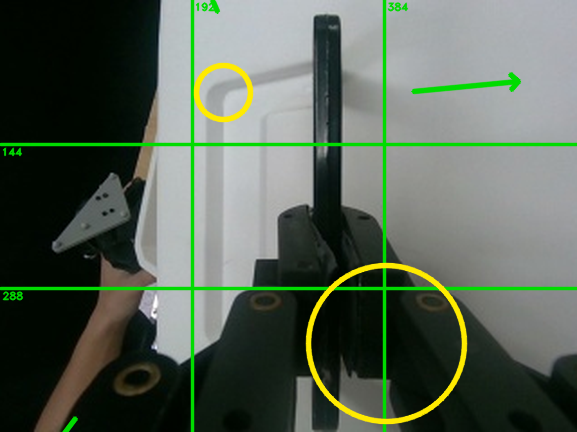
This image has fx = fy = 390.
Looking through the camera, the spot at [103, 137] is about 109.9 centimeters away.
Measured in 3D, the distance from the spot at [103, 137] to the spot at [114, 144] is 3.5 centimeters.
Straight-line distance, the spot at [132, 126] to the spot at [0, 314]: 61.8 centimeters.
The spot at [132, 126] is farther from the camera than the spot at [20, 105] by 18.7 centimeters.
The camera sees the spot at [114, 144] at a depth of 112.3 centimeters.
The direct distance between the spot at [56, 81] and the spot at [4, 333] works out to 69.0 centimeters.
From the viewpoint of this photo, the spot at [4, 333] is 105.7 centimeters away.
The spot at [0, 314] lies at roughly 103.8 centimeters from the camera.
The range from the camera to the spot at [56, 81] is 99.6 centimeters.
